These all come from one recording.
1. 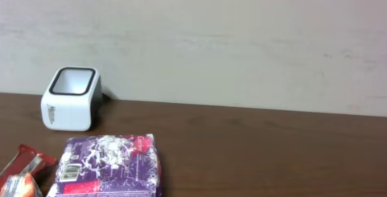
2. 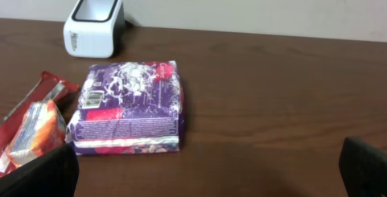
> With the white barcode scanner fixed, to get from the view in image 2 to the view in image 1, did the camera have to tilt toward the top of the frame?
yes
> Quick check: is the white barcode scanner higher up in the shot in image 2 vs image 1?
yes
